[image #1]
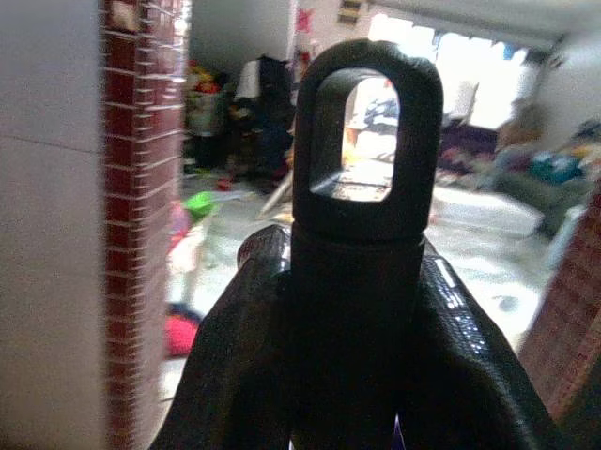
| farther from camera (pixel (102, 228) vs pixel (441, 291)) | Pixel (102, 228). |
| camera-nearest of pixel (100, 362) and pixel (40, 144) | Pixel (40, 144). |
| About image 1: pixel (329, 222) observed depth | 6.0cm. |
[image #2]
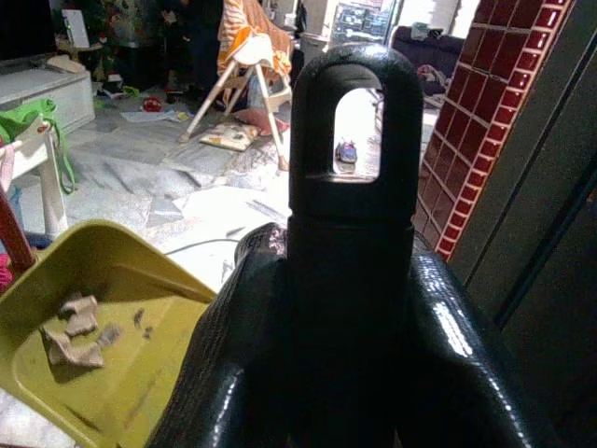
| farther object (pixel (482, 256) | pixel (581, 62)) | Pixel (482, 256). |
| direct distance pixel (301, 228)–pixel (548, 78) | 39.9cm. |
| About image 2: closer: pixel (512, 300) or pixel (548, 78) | Pixel (548, 78). |
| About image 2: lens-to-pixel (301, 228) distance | 6.3cm. |
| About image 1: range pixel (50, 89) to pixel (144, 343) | 48.7cm. |
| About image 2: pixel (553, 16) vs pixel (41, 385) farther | Pixel (41, 385). |
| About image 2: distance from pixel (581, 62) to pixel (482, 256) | 22.2cm. |
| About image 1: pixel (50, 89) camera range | 57.9cm. |
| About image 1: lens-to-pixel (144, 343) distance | 76.6cm. |
